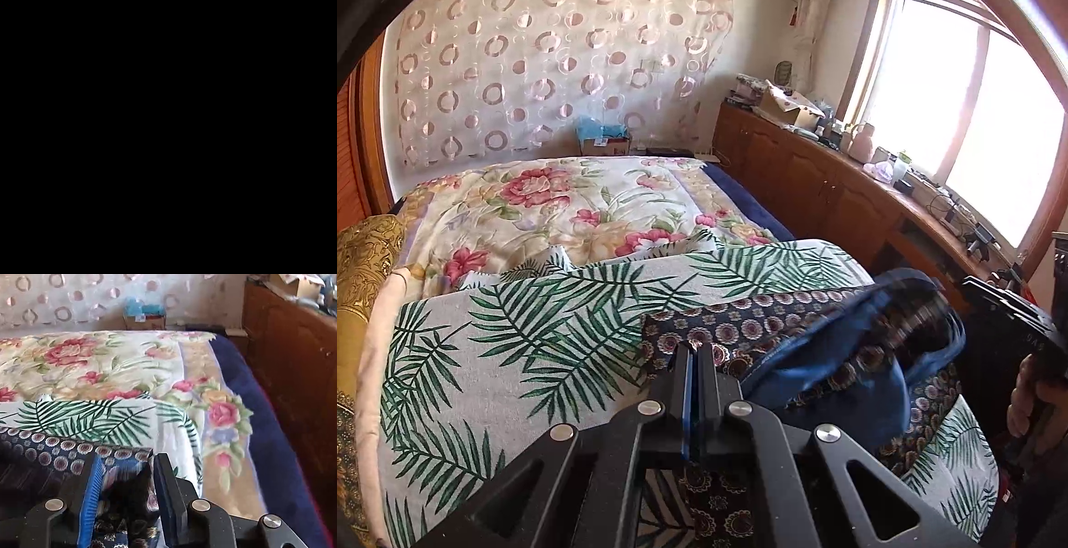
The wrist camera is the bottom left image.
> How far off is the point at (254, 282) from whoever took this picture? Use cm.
160.5
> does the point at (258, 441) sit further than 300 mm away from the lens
Yes.
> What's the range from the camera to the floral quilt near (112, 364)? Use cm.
100.4
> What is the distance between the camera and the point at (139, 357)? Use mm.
1064
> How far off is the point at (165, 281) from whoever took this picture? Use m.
1.693
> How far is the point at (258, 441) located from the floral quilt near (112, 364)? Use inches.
26.3
